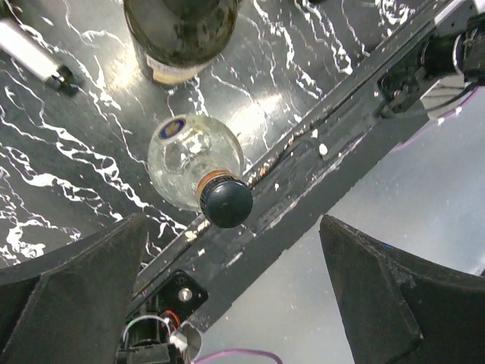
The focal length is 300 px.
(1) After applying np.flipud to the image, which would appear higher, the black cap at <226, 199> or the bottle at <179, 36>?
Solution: the black cap
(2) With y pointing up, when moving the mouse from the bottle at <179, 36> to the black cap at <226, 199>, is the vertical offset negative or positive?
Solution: negative
